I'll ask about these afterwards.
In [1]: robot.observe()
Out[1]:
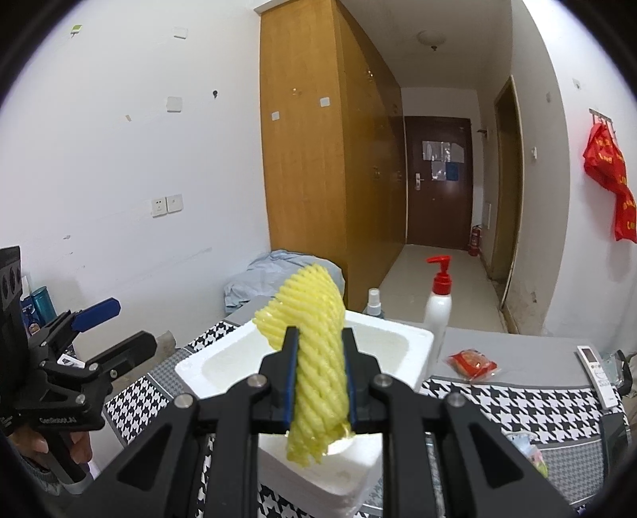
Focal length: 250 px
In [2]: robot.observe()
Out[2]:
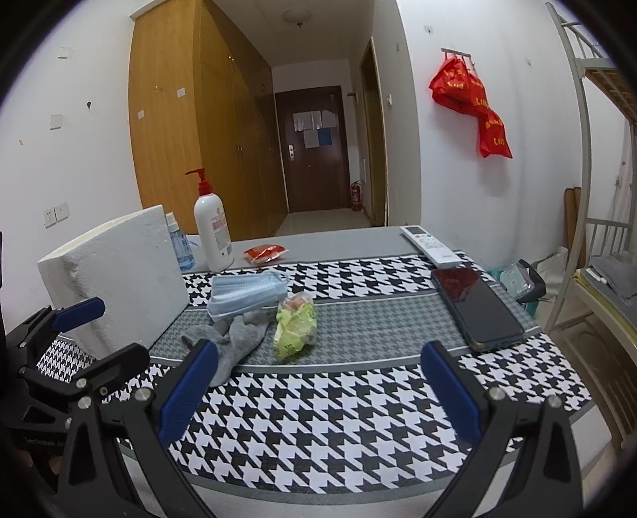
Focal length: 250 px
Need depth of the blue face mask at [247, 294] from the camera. about 10.2 in
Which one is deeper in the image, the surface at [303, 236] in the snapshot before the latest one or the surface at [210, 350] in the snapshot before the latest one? the surface at [303, 236] in the snapshot before the latest one
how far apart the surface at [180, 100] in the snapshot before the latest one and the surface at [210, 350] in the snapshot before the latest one about 51.6 in
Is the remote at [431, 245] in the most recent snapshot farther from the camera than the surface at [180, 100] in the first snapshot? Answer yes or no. no
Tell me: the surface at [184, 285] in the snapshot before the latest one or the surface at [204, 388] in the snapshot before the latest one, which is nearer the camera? the surface at [204, 388] in the snapshot before the latest one
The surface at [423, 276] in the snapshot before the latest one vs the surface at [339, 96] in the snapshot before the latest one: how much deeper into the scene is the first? about 55.5 in
